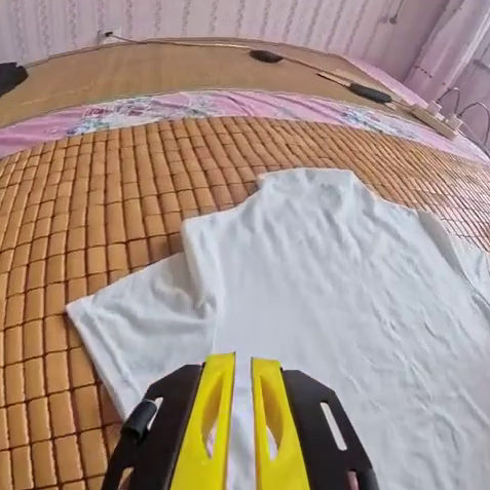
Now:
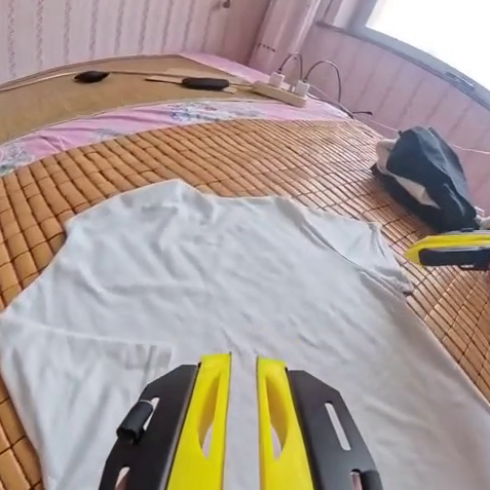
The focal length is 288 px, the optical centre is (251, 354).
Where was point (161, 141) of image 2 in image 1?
[336, 135]
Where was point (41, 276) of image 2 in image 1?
[236, 207]
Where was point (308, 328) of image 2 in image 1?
[433, 321]
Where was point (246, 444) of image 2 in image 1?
[372, 383]
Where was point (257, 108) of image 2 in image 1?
[414, 130]
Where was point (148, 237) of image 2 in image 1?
[324, 210]
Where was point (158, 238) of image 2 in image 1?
[332, 214]
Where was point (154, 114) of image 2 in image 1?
[327, 109]
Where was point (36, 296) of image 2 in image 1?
[230, 220]
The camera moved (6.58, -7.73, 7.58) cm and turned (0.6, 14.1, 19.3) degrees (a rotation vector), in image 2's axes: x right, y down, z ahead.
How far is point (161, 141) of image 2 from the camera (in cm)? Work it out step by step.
In image 1: (336, 135)
Lens distortion: too large to triangulate
Estimated depth ≈ 46.5 cm
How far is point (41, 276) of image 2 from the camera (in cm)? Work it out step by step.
In image 1: (236, 207)
Lens distortion: too large to triangulate
Estimated depth ≈ 27.1 cm
